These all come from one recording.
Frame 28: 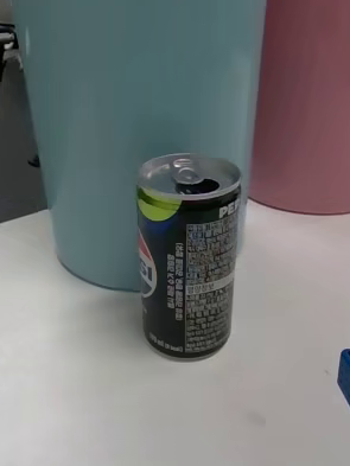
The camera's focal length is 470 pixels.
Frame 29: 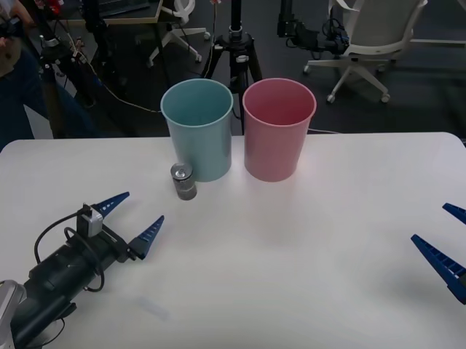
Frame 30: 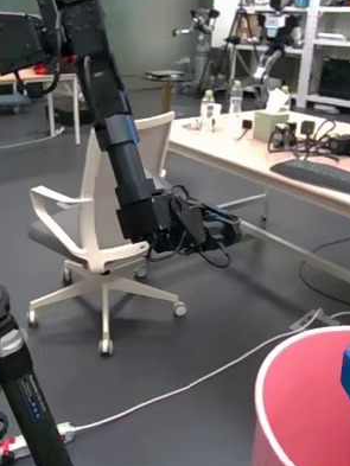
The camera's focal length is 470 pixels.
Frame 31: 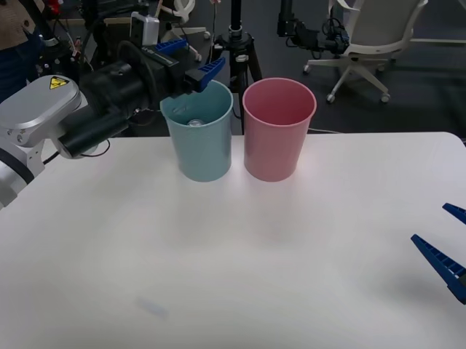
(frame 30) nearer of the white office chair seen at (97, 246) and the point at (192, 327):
the white office chair seen at (97, 246)
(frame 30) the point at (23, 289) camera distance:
235.7 cm
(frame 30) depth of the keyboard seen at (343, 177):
162.4 cm
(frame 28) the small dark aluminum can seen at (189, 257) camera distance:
22.6 cm
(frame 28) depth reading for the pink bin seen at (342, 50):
33.6 cm
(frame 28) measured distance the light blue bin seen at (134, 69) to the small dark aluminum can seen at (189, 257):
10.0 cm
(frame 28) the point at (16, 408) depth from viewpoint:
23.4 cm
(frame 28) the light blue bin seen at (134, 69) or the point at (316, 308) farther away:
the point at (316, 308)
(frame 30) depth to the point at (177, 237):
50.6 cm
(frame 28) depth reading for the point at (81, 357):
26.5 cm
